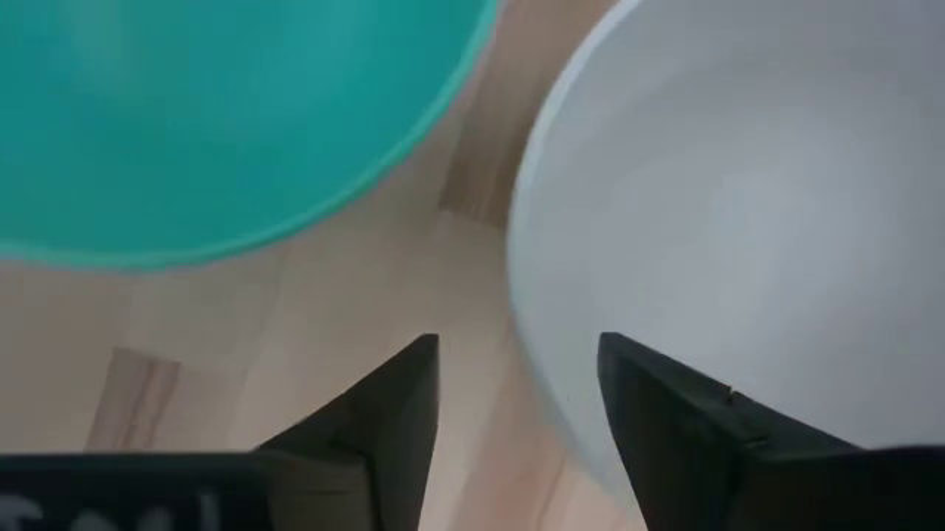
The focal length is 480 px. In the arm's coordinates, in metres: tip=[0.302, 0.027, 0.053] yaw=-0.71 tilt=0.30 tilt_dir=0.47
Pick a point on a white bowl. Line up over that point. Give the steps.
White bowl: at (727, 233)
Going straight down, the gripper lands at: (481, 302)
Gap right in the picture ≈ 0.098 m
Gap up in the picture ≈ 0.026 m
Picture right, in the arm's axes = (cos(yaw), sin(yaw)) = (cos(-0.71), sin(-0.71)) = (0.758, -0.652)
Picture up, in the arm's axes = (-sin(yaw), cos(yaw)) = (0.652, 0.758)
Move = gap right × picture right + gap up × picture up = 0.098 × (0.758, -0.652) + 0.026 × (0.652, 0.758) = (0.091, -0.044) m
Target = tip + move = (0.302, 0.027) + (0.091, -0.044) = (0.393, -0.017) m
Length of the move = √(0.091² + (-0.044)²) = 0.101 m
Lined up before the move (within 0.02 m)? 0.101 ≥ 0.02, so no
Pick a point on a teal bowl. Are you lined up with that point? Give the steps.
Teal bowl: at (208, 117)
Going straight down, the gripper lands at: (481, 302)
Gap right in the picture ≈ -0.090 m
Gap up in the picture ≈ 0.063 m
Picture right, in the arm's axes = (cos(yaw), sin(yaw)) = (cos(-0.71), sin(-0.71)) = (0.758, -0.652)
Picture up, in the arm's axes = (-sin(yaw), cos(yaw)) = (0.652, 0.758)
Move = gap right × picture right + gap up × picture up = -0.090 × (0.758, -0.652) + 0.063 × (0.652, 0.758) = (-0.027, 0.106) m
Target = tip + move = (0.302, 0.027) + (-0.027, 0.106) = (0.275, 0.133) m
Length of the move = √((-0.027)² + 0.106²) = 0.109 m
Lined up (within 0.02 m)? 0.109 ≥ 0.02, so no
